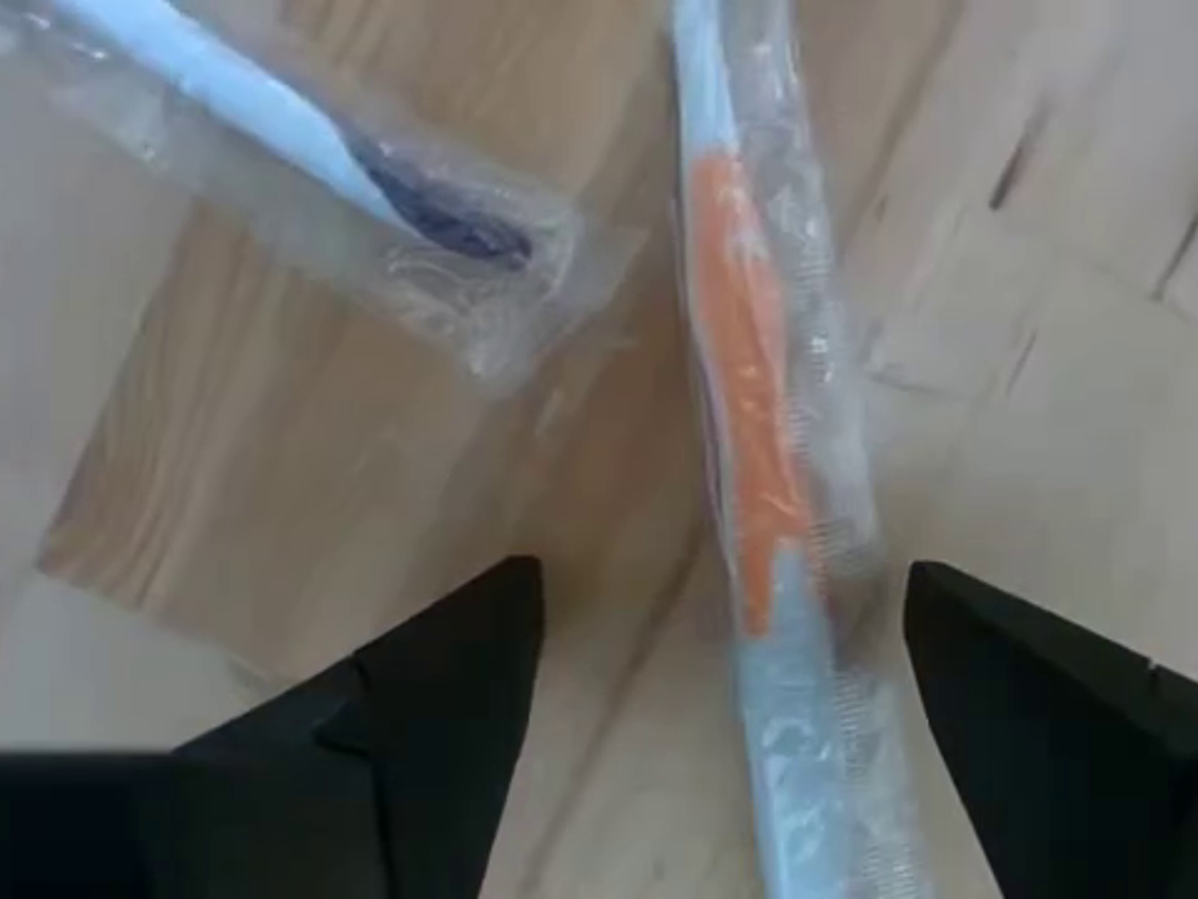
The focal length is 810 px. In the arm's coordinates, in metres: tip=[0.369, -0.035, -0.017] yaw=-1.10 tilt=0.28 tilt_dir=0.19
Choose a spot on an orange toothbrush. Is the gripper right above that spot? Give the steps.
Orange toothbrush: pixel (754, 428)
Where the gripper would land: (727, 590)
Offset right in the picture ≈ 0.002 m
Offset up in the picture ≈ 0.021 m
Picture right, in the arm's axes = (cos(yaw), sin(yaw)) = (cos(-1.10), sin(-1.10)) = (0.454, -0.891)
Picture up, in the arm's axes = (-sin(yaw), cos(yaw)) = (0.891, 0.454)
Move = offset right · picture right + offset up · picture up = 0.002 · (0.454, -0.891) + 0.021 · (0.891, 0.454) = (0.020, 0.008) m
Target = tip + move = (0.369, -0.035) + (0.020, 0.008) = (0.389, -0.027) m
Distance to move = √(0.020² + 0.008²) = 0.022 m
Lined up (within 0.02 m)? 0.022 ≥ 0.02, so no
